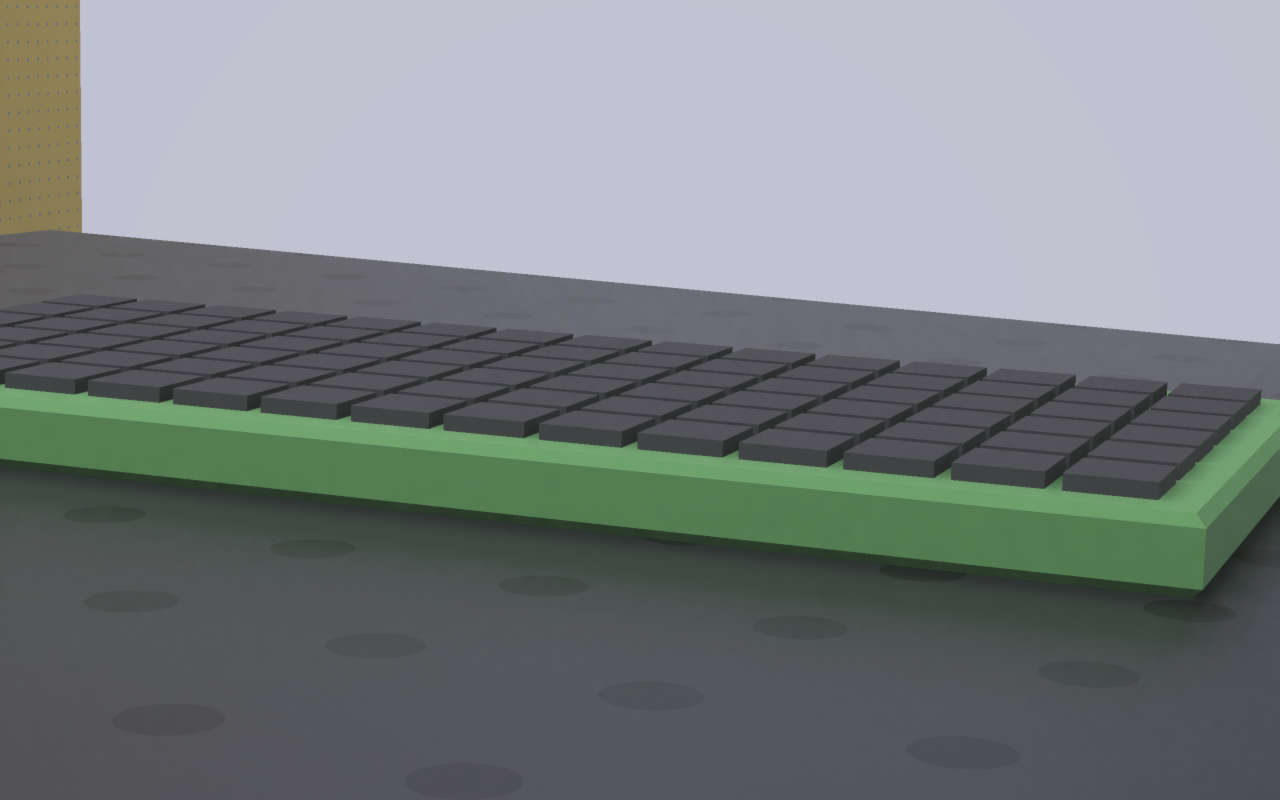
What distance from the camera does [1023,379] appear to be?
0.531 meters

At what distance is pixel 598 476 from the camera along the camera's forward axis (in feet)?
1.478

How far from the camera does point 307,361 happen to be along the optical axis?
53.0cm

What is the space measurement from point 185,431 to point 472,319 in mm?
253

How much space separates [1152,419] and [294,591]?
17.2 cm

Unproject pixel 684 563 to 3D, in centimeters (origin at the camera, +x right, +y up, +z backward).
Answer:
(0.7, -2.7, -43.2)

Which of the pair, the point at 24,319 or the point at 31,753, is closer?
the point at 31,753

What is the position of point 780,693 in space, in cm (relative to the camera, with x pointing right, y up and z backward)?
(1.9, -4.0, -35.5)

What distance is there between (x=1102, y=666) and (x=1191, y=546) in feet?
0.157

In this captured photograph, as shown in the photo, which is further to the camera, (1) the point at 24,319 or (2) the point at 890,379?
(1) the point at 24,319

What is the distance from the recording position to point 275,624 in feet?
1.263

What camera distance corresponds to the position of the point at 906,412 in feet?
1.607

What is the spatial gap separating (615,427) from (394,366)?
8.0 centimetres

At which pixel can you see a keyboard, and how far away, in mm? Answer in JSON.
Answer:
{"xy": [650, 438], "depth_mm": 456}

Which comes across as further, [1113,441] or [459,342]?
[459,342]

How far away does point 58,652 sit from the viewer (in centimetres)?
36.6

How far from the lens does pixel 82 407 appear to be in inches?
19.28

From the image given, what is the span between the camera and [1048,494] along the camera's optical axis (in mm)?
426
